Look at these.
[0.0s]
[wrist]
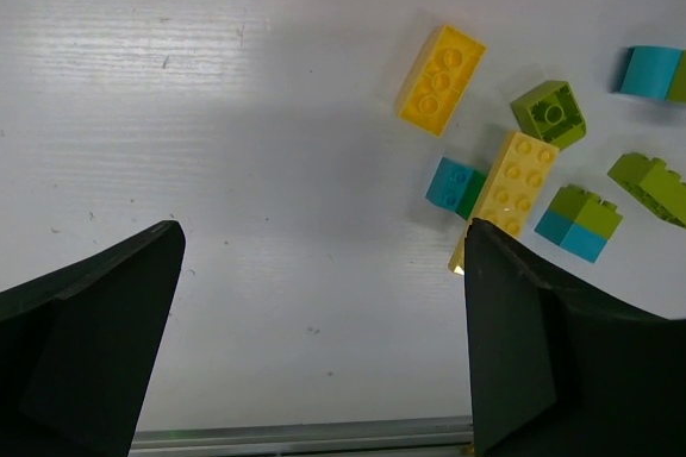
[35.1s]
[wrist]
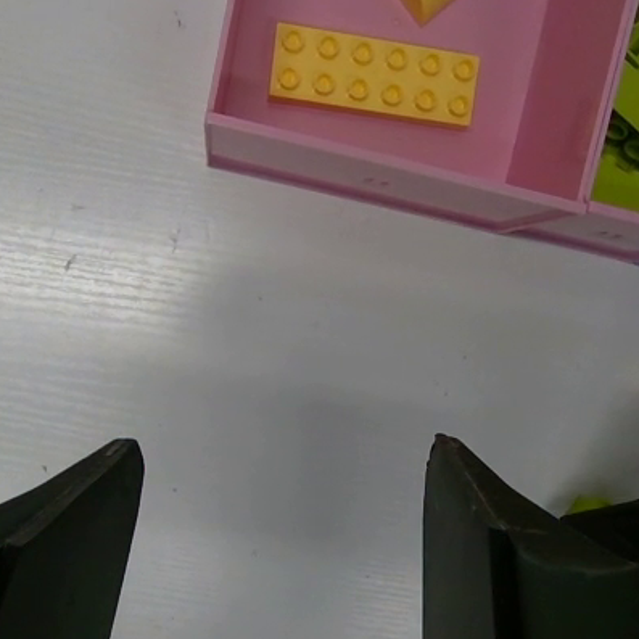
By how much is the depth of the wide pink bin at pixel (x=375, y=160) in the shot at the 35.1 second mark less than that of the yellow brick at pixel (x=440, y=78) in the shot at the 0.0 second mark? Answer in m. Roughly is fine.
0.06 meters
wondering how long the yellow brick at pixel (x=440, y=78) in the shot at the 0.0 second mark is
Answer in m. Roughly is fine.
0.06 meters
